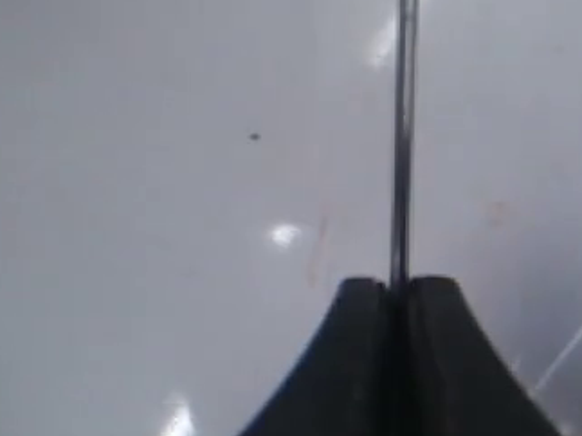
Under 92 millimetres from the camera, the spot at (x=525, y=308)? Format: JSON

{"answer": false}

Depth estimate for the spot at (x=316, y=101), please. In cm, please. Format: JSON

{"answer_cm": 15.5}

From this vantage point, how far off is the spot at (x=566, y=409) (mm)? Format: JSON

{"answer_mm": 173}

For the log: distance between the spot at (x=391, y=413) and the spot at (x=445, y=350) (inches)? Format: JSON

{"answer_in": 0.5}

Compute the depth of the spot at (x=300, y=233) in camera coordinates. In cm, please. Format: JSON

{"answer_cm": 16.2}

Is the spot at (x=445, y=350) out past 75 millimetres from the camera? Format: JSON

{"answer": true}

